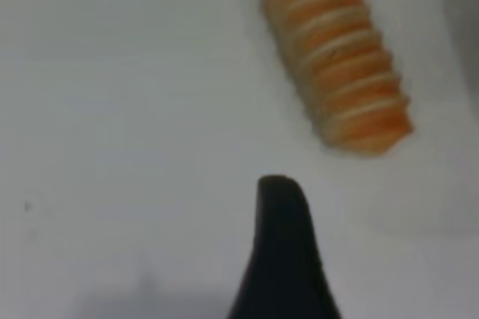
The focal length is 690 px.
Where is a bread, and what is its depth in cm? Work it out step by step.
Location: (333, 54)
Opposite edges: (292, 75), (379, 33)
Size in the image = √((379 − 292)² + (75 − 33)²) = 97 px
True size ≈ 6.2 cm
Distance from the camera = focal length × true size ÷ size in the image = 690 × 6.2 ÷ 97 = 44.1 cm
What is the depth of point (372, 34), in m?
0.45
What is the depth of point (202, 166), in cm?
45.9
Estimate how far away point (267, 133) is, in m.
0.47
